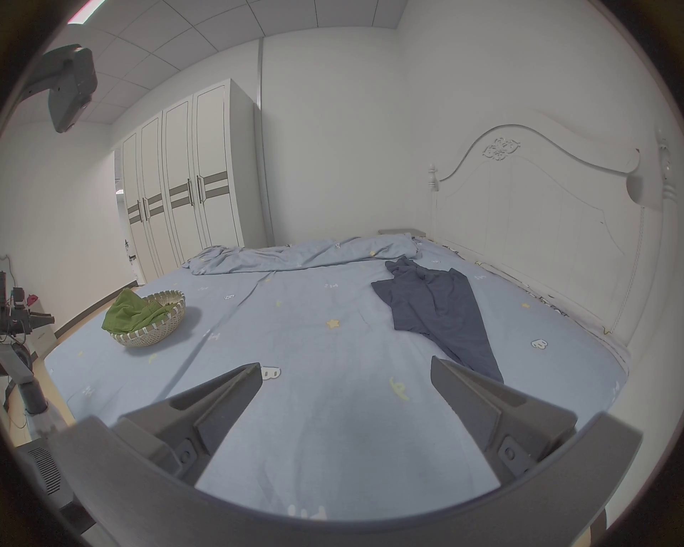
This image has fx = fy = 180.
> The point at (338, 342) — depth in centimeters? Leave out the unit.
40.2
> The point at (320, 183) vs the point at (238, 299): how much deeper into the scene is the first in centimeters? Leave out the unit.
112.2
> Tell me the distance between the point at (218, 130) and the point at (352, 119). Answer in centimeters. Leave out the unit.
123.7
